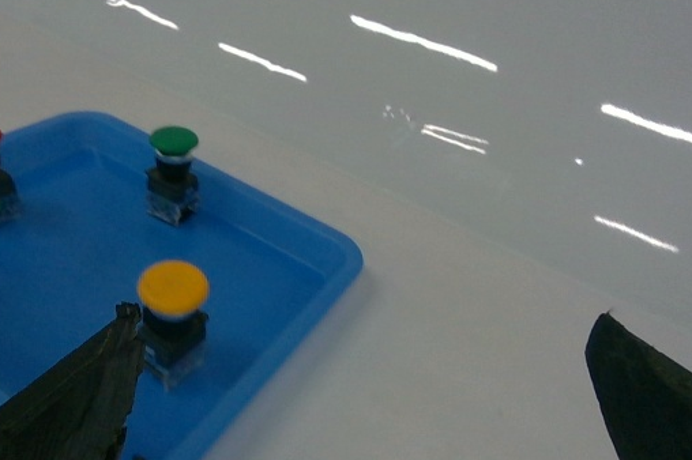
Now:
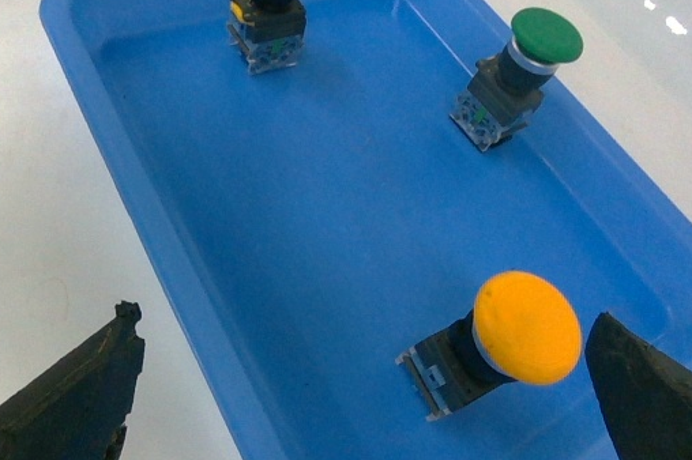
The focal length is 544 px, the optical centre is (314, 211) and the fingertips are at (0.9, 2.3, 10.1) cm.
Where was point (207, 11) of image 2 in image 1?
out of view
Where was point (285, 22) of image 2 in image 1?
out of view
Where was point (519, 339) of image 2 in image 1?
[166, 293]
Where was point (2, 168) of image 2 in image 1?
out of view
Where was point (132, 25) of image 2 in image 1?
out of view
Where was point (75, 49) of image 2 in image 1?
out of view
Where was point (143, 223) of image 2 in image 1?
out of view
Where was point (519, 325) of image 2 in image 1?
[165, 286]
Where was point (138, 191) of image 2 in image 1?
out of view
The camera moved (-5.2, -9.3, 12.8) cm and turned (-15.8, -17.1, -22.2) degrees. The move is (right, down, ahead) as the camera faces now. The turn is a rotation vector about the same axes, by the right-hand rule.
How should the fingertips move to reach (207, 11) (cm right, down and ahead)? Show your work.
Same point in image 1: out of view, so can't triangulate
Estimated depth ≈ 31.9 cm
Right of the camera = (x - centre x) * depth / focal length = (207 - 314) * 31.9 / 544 = -6.3 cm
Down from the camera = (y - centre y) * depth / focal length = (11 - 211) * 31.9 / 544 = -11.7 cm
From the fingertips = (right, down, depth) - fingertips = (-6.3, -11.7, 31.9) - (0.9, 2.3, 10.1) = (-7.2, -14.0, 21.8) cm
Between the fingers? no
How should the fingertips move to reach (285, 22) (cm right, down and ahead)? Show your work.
Same point in image 1: out of view, so can't triangulate
Estimated depth ≈ 28.7 cm
Right of the camera = (x - centre x) * depth / focal length = (285 - 314) * 28.7 / 544 = -1.5 cm
Down from the camera = (y - centre y) * depth / focal length = (22 - 211) * 28.7 / 544 = -10.0 cm
From the fingertips = (right, down, depth) - fingertips = (-1.5, -10.0, 28.7) - (0.9, 2.3, 10.1) = (-2.4, -12.3, 18.6) cm
Between the fingers? no
